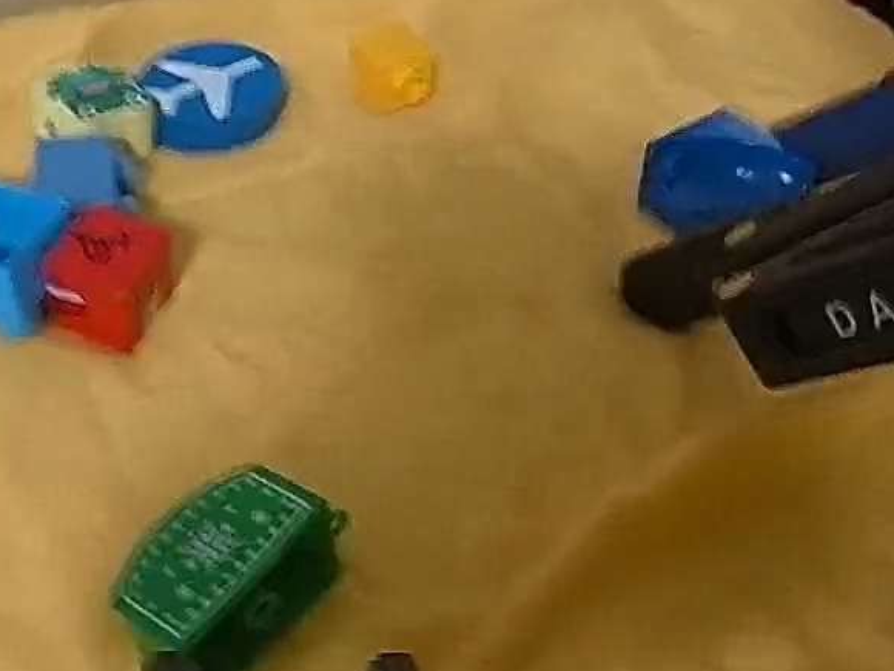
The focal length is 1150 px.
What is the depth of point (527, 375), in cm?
22.7
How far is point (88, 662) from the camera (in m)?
0.188
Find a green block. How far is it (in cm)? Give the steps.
Position in the image: (228, 576)
Endpoints: (144, 657), (309, 489)
Apparent size = √((309 − 144)² + (657 − 489)²) = 235 px
Actual size ≈ 3.7 cm
Distance from the camera = focal length × actual size ÷ apparent size = 1150 × 3.7 ÷ 235 = 18.1 cm
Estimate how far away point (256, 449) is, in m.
0.217
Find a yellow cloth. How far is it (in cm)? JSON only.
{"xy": [591, 560], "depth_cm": 19.6}
